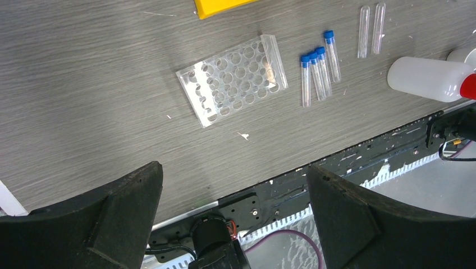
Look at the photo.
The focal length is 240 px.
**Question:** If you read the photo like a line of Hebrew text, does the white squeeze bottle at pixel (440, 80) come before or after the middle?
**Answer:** before

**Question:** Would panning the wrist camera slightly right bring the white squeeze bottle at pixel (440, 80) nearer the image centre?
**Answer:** yes

